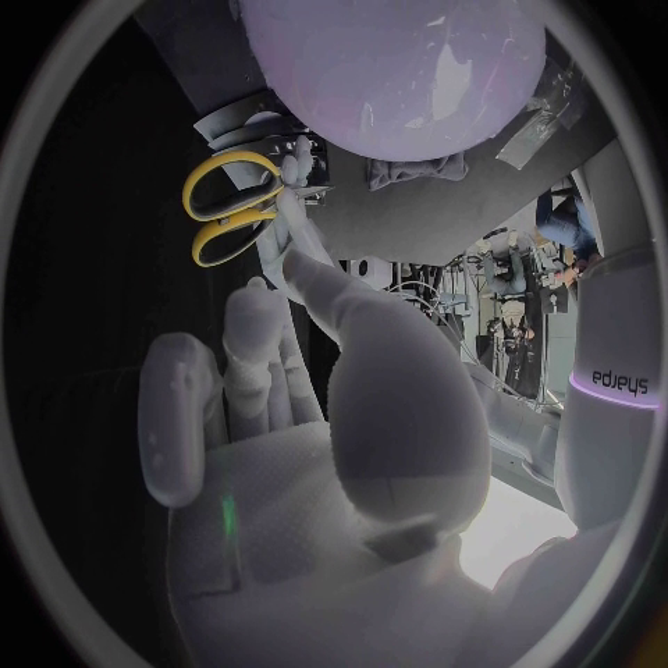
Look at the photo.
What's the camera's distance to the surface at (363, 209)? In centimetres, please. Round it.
It's 38 cm away.

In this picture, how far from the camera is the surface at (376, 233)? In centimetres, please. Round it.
Looks like 46 cm.

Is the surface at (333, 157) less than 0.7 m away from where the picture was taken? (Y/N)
Y

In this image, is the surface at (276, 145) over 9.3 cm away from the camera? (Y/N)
Y

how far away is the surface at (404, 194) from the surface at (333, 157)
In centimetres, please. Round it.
It comes to 15 cm.

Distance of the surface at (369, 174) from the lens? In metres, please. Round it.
Somewhere near 0.29 m.

